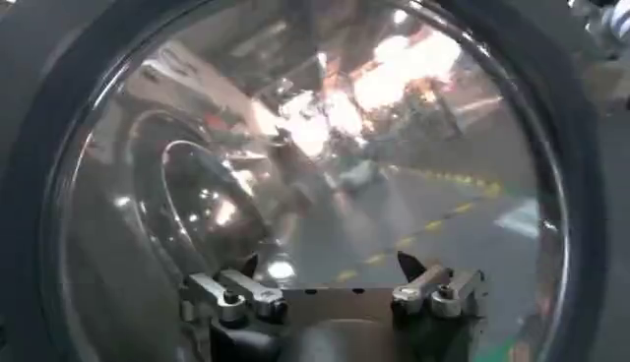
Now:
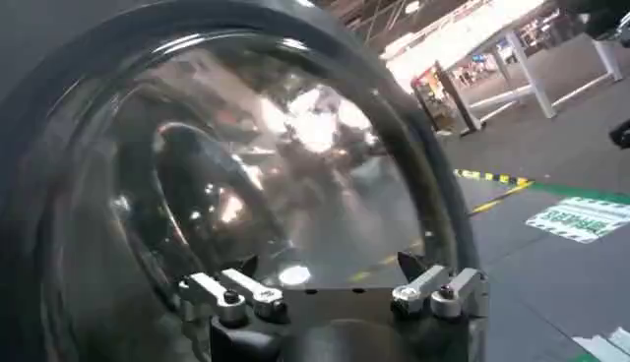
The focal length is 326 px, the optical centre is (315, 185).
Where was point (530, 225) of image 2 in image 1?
[499, 224]
